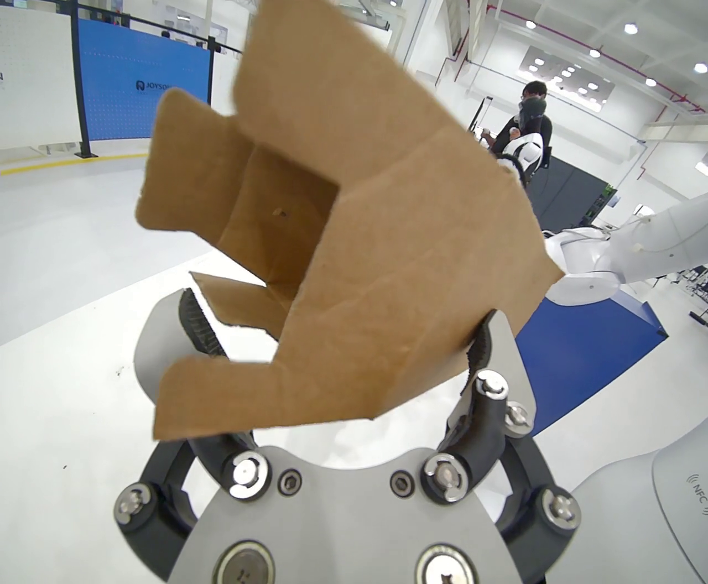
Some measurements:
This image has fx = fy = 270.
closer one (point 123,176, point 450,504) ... Point 450,504
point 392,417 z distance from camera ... 39 centimeters
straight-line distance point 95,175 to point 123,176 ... 20 centimeters
